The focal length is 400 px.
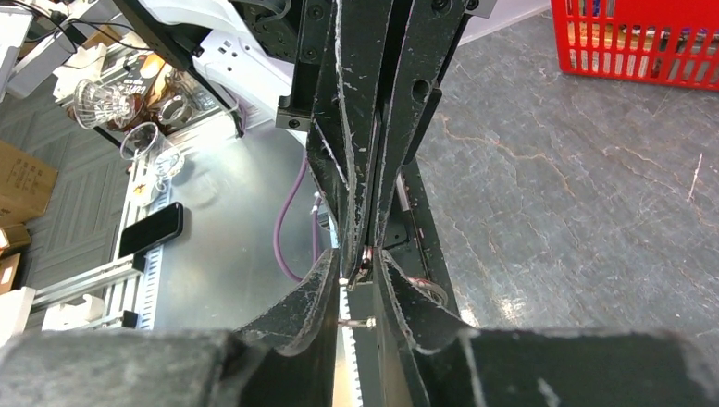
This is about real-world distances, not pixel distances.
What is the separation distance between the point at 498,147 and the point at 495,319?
25.1 cm

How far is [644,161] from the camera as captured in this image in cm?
49.7

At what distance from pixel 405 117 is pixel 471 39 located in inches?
24.77

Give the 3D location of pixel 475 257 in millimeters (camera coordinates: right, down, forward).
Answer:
(151, 71, 519)

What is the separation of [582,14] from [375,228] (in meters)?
0.511

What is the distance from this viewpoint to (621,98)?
549mm

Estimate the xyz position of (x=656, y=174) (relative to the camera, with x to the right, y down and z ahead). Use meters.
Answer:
(0.365, -0.036, 0.484)

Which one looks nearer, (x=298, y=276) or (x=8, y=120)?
(x=298, y=276)

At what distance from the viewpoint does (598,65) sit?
21.72 inches

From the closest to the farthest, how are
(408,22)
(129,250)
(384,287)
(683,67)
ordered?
(384,287) < (408,22) < (683,67) < (129,250)

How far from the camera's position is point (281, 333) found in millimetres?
75

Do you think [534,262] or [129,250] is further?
[129,250]

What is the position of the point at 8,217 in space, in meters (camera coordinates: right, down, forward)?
(-2.115, 0.087, 2.390)

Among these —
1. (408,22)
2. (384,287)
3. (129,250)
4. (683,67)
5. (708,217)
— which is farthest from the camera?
(129,250)

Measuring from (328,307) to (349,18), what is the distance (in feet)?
0.353

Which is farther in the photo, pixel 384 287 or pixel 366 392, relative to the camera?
pixel 366 392

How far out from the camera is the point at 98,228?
210.7 centimetres

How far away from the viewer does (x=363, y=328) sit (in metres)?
0.522

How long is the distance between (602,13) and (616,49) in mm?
59

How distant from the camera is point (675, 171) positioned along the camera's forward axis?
478 millimetres

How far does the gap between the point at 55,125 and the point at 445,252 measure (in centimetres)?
336.8

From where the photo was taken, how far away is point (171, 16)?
0.405 meters

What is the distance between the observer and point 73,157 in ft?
8.408
